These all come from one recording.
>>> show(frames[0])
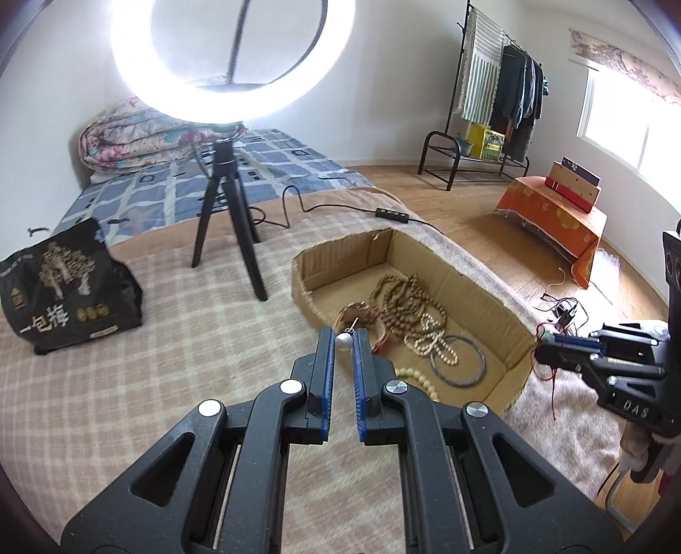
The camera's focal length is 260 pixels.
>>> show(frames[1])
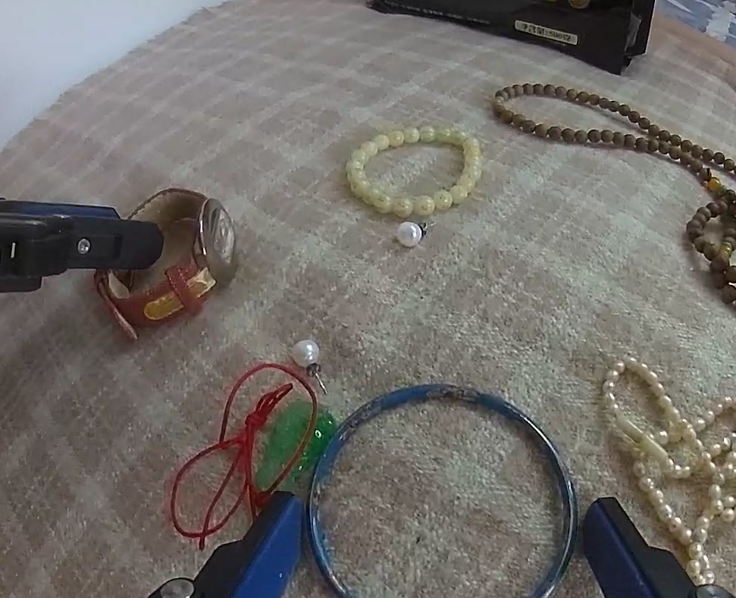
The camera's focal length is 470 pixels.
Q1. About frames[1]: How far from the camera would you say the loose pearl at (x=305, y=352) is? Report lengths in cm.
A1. around 14.2 cm

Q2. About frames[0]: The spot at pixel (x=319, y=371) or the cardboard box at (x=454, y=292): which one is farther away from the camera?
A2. the cardboard box at (x=454, y=292)

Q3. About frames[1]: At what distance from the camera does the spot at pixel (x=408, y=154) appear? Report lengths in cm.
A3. around 20.4 cm

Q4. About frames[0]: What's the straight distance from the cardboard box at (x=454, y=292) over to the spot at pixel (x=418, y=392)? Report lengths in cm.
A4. around 26.7 cm

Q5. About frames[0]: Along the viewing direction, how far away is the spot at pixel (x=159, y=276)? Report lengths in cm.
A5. around 32.7 cm

